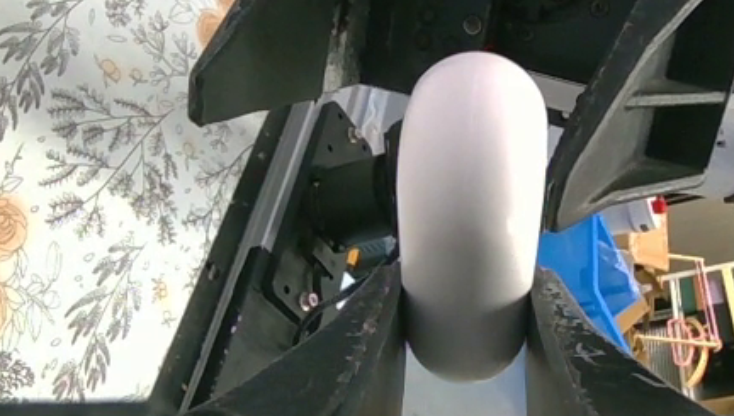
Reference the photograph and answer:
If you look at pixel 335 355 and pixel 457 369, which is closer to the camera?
pixel 335 355

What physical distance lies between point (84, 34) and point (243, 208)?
0.149 meters

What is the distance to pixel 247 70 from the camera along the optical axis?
0.183 metres

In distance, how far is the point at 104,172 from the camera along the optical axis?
42.3cm

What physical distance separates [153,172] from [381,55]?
256mm

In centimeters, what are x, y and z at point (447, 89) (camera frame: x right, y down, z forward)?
(1.3, -1.8, 11.3)

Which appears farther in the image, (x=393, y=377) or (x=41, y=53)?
(x=41, y=53)

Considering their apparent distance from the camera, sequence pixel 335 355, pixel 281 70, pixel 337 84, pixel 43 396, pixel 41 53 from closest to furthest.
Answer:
pixel 335 355 → pixel 281 70 → pixel 337 84 → pixel 43 396 → pixel 41 53

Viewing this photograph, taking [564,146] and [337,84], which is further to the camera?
[337,84]

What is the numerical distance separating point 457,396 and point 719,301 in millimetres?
3732

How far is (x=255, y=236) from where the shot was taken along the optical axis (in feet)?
1.717

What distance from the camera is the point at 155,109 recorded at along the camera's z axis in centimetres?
46.7

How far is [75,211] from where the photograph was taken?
40.2cm

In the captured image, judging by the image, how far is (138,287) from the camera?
424 mm

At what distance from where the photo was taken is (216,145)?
1.666 feet

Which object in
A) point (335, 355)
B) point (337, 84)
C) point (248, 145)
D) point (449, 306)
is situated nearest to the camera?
point (335, 355)

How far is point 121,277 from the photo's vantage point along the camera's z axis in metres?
0.417

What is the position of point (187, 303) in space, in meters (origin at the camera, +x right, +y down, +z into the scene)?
(-0.104, 0.056, 0.452)

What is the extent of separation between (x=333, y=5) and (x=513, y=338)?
120mm

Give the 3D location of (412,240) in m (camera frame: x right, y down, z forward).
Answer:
(0.008, 0.005, 0.121)

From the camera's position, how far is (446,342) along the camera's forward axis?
126mm

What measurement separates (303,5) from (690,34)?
0.333ft

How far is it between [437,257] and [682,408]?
2.03 inches
